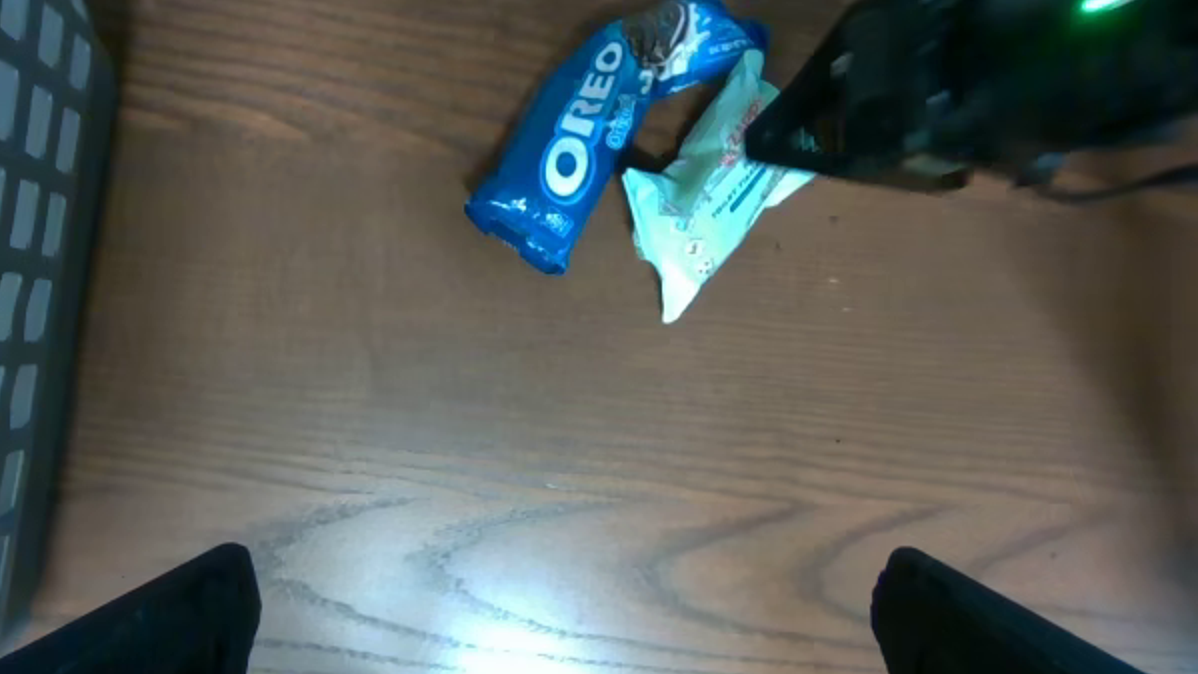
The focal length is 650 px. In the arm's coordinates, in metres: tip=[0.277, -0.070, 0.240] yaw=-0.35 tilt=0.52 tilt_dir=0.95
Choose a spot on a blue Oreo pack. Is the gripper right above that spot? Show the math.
Blue Oreo pack: at (675, 45)
Going straight down, the gripper lands at: (489, 434)
Offset right in the image ≈ 0.086 m
Offset up in the image ≈ 0.194 m
Image right, in the arm's axes = (cos(yaw), sin(yaw)) = (cos(-0.35), sin(-0.35)) = (0.939, -0.343)
Image up, in the arm's axes = (-sin(yaw), cos(yaw)) = (0.343, 0.939)
Move = offset right · image right + offset up · image up = 0.086 · (0.939, -0.343) + 0.194 · (0.343, 0.939) = (0.147, 0.153) m
Goal = tip + move = (0.277, -0.070) + (0.147, 0.153) = (0.424, 0.083) m
Length of the move = √(0.147² + 0.153²) = 0.212 m
Lined up (within 0.02 m)? 0.212 ≥ 0.02, so no
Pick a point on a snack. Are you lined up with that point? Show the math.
Snack: at (699, 205)
Going straight down, the gripper lands at: (489, 434)
Offset right in the image ≈ 0.098 m
Offset up in the image ≈ 0.116 m
Image right, in the arm's axes = (cos(yaw), sin(yaw)) = (cos(-0.35), sin(-0.35)) = (0.939, -0.343)
Image up, in the arm's axes = (-sin(yaw), cos(yaw)) = (0.343, 0.939)
Move = offset right · image right + offset up · image up = 0.098 · (0.939, -0.343) + 0.116 · (0.343, 0.939) = (0.132, 0.075) m
Goal = tip + move = (0.277, -0.070) + (0.132, 0.075) = (0.409, 0.005) m
Length of the move = √(0.132² + 0.075²) = 0.152 m
Lined up (within 0.02 m)? 0.152 ≥ 0.02, so no
